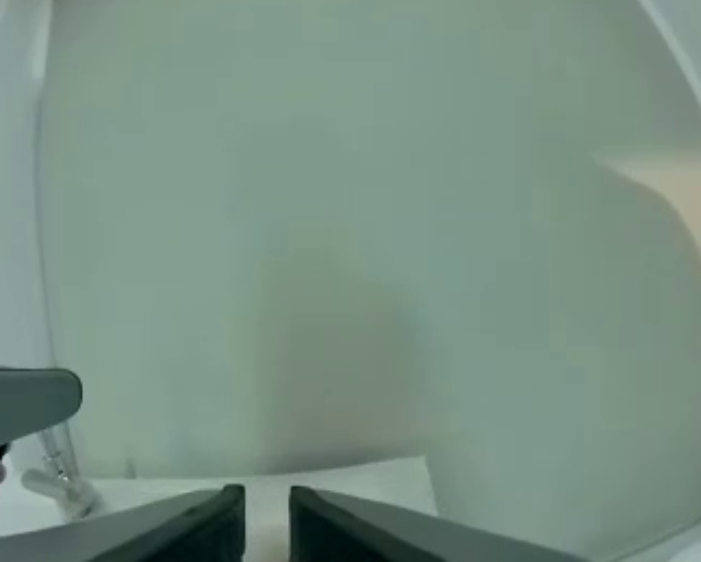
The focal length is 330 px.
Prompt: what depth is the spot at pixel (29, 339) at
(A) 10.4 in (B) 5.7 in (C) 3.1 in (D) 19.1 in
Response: D

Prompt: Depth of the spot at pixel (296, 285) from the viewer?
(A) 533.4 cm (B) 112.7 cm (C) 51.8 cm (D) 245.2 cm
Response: C

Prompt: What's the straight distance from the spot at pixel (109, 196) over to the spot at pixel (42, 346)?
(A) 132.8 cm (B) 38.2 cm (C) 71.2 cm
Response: B

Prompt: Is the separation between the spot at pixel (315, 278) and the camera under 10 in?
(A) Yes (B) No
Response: B

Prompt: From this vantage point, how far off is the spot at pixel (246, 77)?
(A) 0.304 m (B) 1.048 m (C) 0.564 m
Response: C

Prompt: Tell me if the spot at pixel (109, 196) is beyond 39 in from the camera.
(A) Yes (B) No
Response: B

